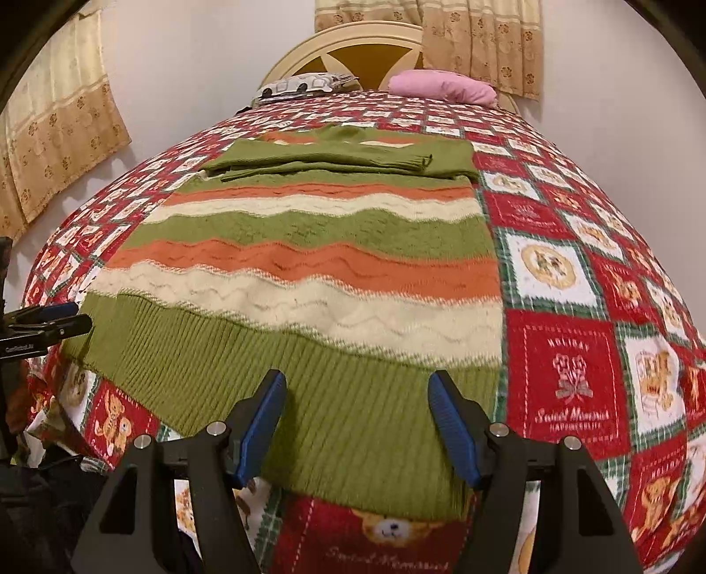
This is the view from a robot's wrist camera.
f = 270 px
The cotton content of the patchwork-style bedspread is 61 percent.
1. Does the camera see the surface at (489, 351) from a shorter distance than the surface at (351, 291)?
yes
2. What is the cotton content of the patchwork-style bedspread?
The cotton content of the bedspread is 61 percent.
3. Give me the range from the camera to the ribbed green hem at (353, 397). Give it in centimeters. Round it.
12cm from the camera.
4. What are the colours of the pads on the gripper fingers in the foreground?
Blue
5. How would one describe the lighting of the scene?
Bright and fairly even
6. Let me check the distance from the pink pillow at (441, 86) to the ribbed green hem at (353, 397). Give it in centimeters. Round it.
Just about 139cm.
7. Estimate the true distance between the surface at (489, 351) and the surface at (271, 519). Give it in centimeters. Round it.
Estimated: 14cm.
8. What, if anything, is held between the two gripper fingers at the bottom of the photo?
The gripper fingers are open and are not holding anything.
